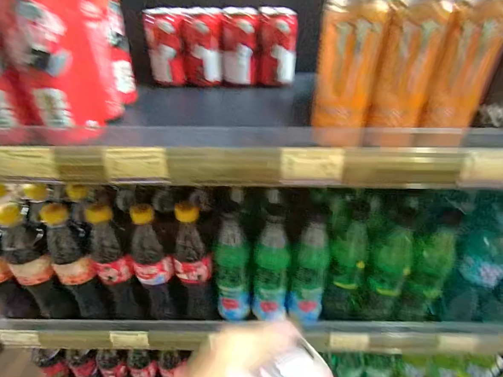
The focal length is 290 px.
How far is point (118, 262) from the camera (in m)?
0.438
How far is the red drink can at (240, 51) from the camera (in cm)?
53.5
